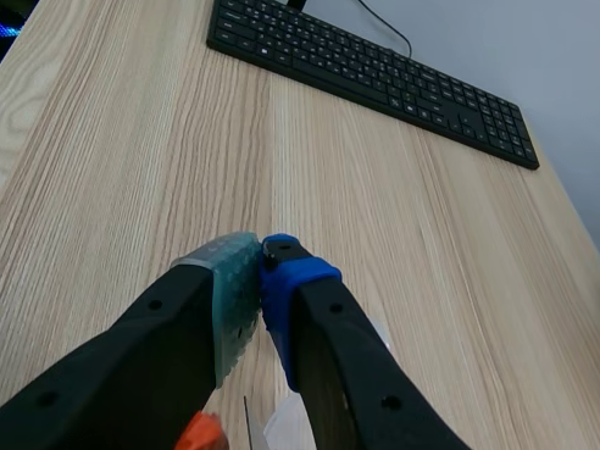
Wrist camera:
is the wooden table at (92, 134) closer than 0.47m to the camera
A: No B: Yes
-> B
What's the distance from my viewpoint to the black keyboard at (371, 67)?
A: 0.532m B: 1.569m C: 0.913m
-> A
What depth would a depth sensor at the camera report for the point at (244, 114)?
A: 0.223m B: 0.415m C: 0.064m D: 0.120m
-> B
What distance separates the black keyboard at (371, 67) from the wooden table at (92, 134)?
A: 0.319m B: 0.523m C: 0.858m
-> A
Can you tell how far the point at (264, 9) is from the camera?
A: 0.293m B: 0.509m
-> B
